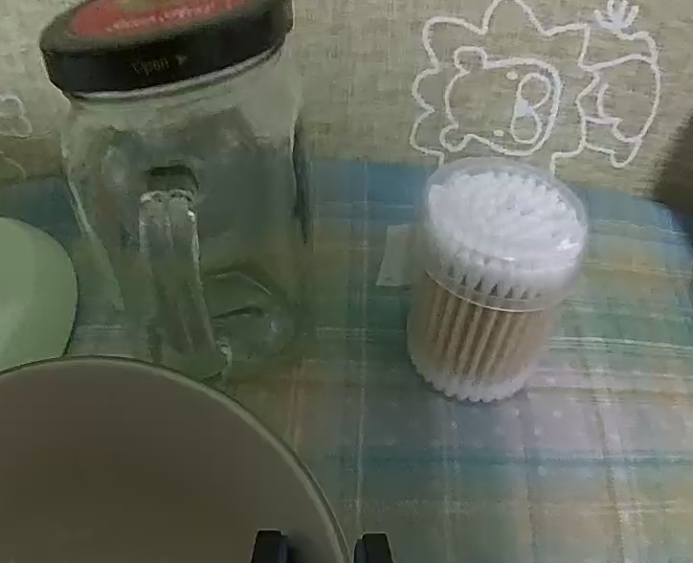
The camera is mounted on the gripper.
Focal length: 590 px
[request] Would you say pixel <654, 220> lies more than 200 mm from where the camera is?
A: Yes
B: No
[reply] A
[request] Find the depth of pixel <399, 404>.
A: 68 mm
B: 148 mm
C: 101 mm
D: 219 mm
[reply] D
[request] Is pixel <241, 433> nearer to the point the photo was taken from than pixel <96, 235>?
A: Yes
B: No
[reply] A
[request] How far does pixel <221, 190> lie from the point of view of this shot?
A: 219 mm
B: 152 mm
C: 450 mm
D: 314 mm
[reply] B
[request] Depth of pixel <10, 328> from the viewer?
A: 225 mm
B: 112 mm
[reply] A
